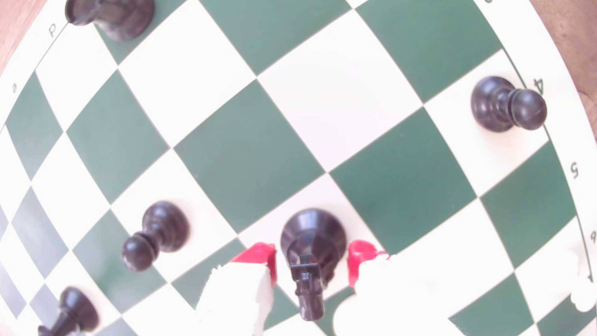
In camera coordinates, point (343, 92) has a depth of 0.12 meters.
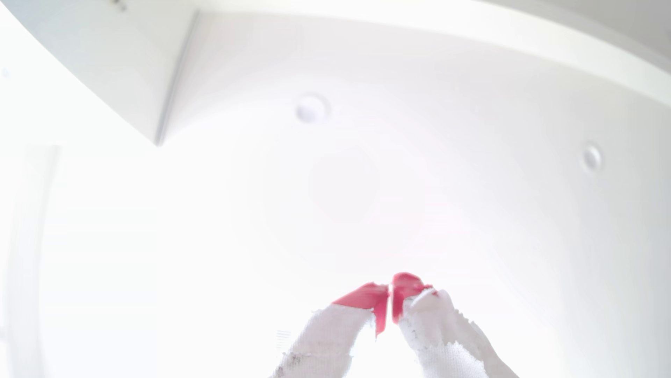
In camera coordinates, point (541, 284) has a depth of 0.47 meters.
